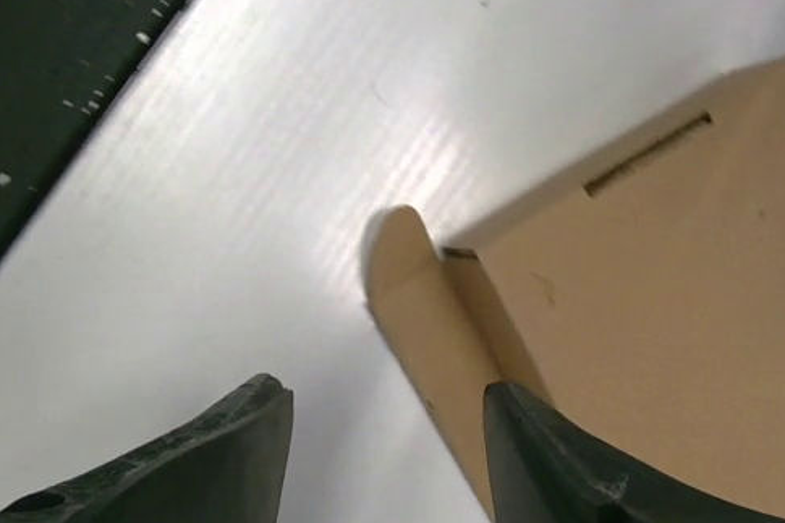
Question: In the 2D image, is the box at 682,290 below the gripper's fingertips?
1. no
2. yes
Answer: 1

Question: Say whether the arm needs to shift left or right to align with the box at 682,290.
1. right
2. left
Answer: 1

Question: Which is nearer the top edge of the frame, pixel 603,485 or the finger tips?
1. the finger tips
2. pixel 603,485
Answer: 1

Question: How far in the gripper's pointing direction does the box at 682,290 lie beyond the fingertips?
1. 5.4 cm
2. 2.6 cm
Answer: 1

